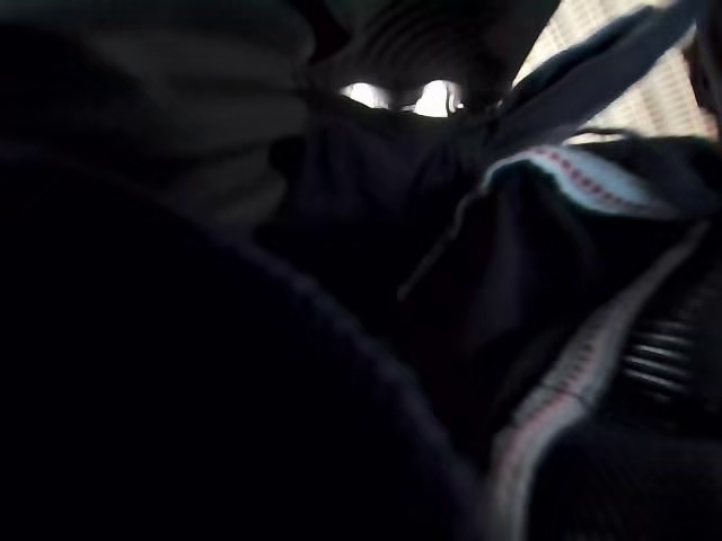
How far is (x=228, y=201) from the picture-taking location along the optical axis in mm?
78

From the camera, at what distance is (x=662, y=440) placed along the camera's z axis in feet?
0.24

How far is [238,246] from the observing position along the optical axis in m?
0.07

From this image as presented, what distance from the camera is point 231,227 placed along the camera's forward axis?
3.01 inches

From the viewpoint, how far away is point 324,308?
0.07m

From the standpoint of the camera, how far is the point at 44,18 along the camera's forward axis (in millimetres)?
78

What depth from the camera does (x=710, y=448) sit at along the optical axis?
69mm

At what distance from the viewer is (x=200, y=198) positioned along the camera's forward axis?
0.08 meters
